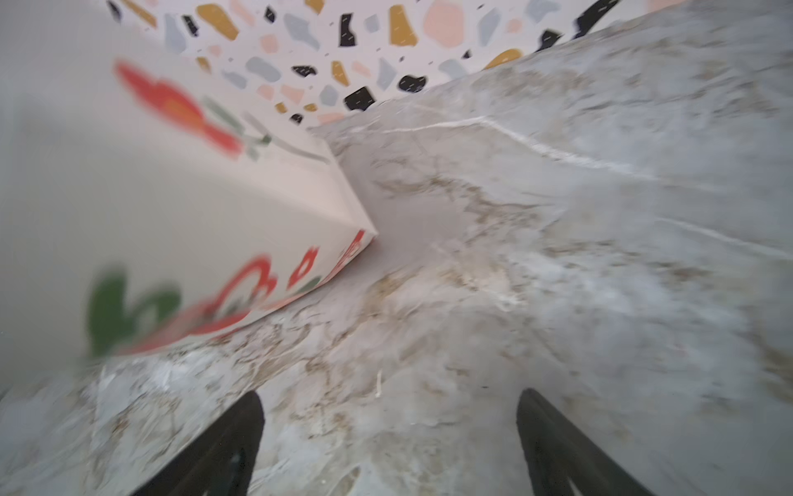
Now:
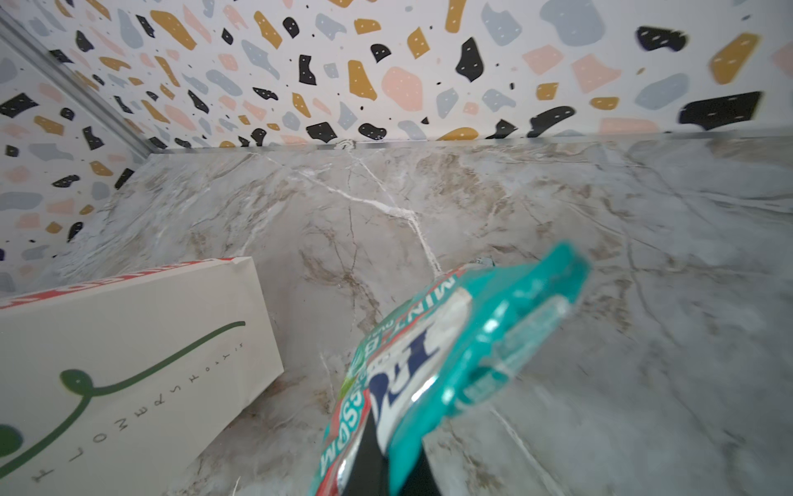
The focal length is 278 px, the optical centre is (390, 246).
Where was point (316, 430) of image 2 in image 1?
[457, 302]
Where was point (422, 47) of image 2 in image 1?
out of view
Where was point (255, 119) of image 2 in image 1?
[292, 104]
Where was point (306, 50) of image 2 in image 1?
[347, 8]
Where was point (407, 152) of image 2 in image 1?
[456, 83]
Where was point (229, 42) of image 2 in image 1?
[272, 21]
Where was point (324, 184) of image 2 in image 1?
[377, 130]
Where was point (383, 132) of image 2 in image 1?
[423, 80]
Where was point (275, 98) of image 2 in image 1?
[314, 73]
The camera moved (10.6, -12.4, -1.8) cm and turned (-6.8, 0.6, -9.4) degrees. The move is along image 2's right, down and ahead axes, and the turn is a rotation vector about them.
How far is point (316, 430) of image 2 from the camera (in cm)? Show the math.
Same point in image 1: (457, 302)
Lens distortion: small, but non-square pixels can throw off triangulation
Depth ≈ 23.4 cm
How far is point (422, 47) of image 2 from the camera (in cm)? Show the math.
Same point in image 1: out of view, so can't triangulate
Depth ≈ 32.5 cm
